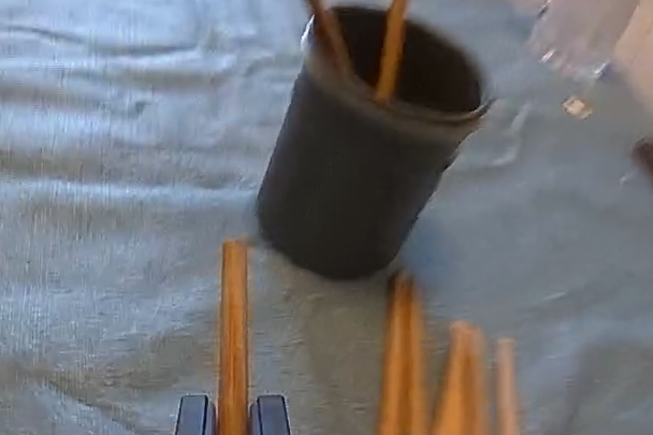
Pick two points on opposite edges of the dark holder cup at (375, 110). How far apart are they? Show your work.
Actual size ≈ 12.2 cm
Edge pixels: (298, 265), (418, 25)
Size in the image = sqrt((418 - 298)^2 + (265 - 25)^2) = 268 px
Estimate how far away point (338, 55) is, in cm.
25.6
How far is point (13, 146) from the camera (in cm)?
31.7
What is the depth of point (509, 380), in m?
0.28
